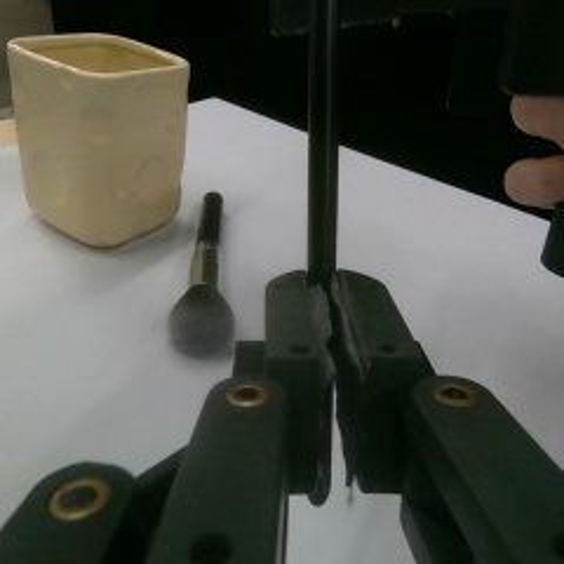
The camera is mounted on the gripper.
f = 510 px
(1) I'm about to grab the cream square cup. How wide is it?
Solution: My estimate is 0.094 m.
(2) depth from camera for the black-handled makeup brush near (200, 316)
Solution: About 0.247 m from the camera.
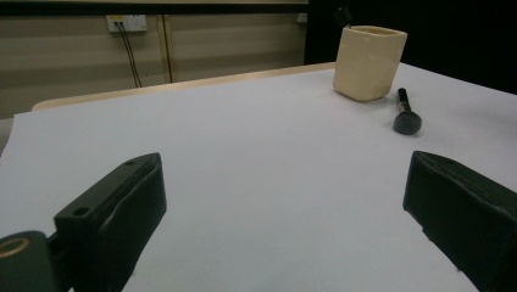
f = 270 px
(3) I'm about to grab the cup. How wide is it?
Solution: My estimate is 0.093 m.
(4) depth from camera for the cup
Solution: About 0.390 m from the camera.
